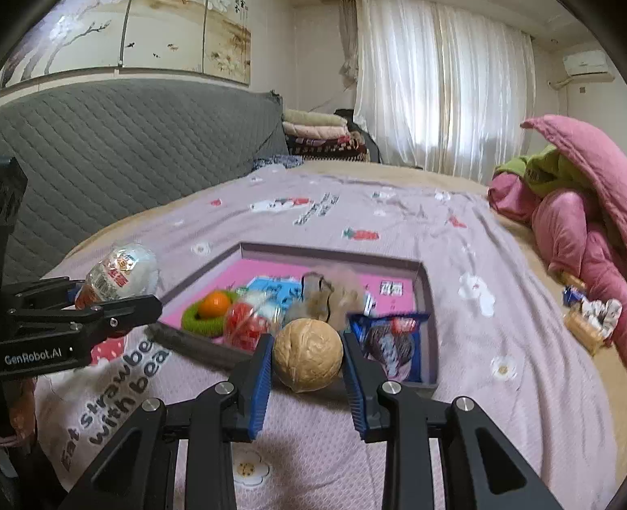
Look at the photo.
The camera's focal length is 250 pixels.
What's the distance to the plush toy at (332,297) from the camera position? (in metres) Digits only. 0.203
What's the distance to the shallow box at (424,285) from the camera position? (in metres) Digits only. 0.300
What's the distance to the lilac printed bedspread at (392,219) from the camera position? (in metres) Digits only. 0.586
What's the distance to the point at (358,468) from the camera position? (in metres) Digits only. 0.125
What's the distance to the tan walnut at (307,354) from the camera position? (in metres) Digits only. 0.095
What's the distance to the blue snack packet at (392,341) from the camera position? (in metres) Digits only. 0.175
